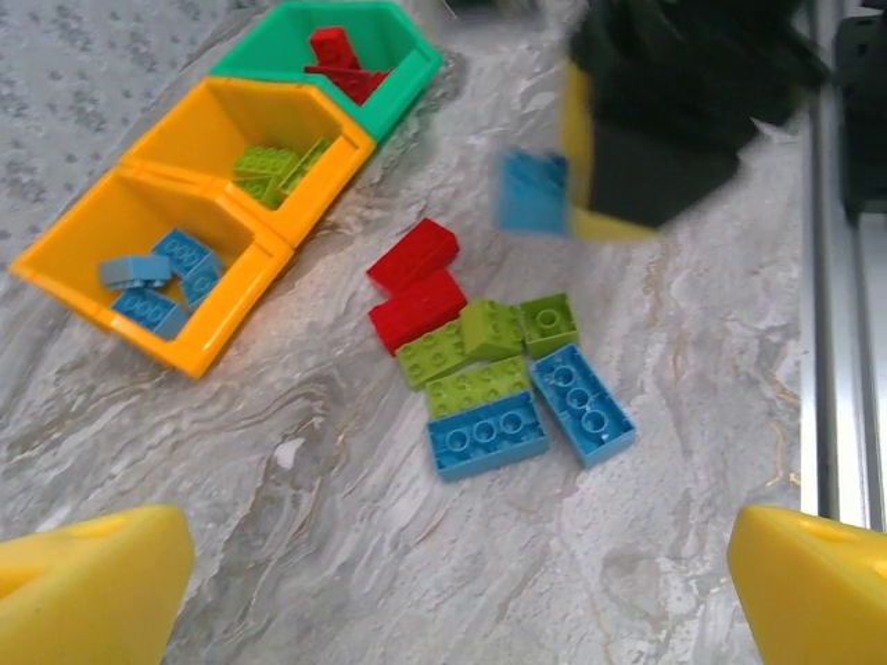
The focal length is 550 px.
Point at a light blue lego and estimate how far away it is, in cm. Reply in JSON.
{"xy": [494, 435], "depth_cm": 30.0}
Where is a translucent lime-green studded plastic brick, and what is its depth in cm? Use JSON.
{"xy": [469, 388], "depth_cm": 33.6}
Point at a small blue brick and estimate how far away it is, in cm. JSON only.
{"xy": [125, 273], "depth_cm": 42.7}
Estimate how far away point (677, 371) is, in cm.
31.8
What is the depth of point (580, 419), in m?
0.304
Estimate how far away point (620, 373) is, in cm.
32.6
